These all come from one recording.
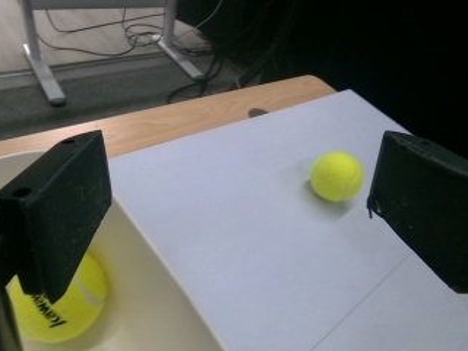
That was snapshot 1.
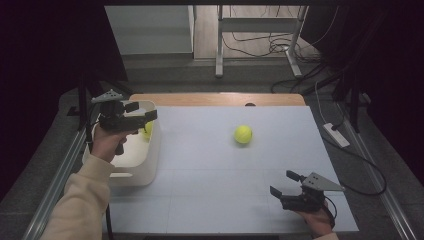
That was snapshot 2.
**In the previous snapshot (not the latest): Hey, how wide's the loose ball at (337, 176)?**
around 6.6 centimetres

